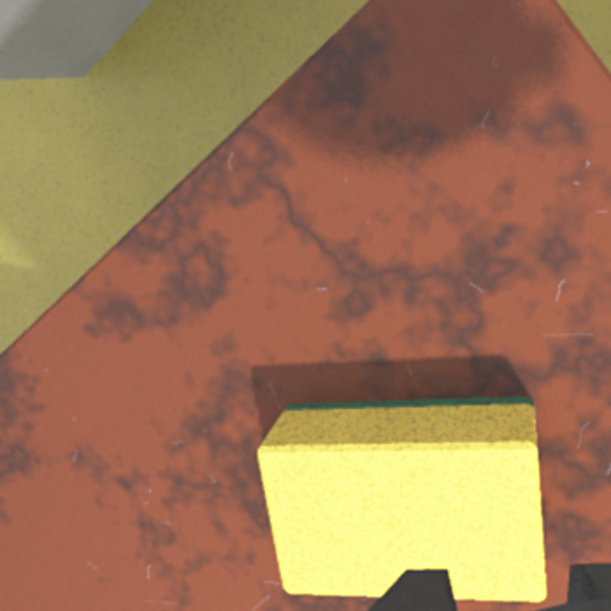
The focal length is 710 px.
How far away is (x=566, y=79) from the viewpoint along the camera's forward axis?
244 mm

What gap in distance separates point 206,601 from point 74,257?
0.94 m

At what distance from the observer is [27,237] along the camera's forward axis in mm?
1232

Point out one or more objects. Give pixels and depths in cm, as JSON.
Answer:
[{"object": "sponge", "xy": [406, 495], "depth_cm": 26.9}]

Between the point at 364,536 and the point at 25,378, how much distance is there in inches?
7.12

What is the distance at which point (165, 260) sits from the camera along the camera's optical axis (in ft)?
1.02

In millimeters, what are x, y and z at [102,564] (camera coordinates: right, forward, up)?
(-104, 377, -134)

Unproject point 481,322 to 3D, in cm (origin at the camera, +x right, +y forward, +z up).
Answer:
(7.1, 28.0, -0.7)

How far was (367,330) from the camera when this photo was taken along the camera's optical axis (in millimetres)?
295

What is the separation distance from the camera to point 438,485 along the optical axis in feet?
0.86

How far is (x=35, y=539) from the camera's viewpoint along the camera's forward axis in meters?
0.38

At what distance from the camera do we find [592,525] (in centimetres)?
29.5

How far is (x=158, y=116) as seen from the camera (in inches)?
43.24
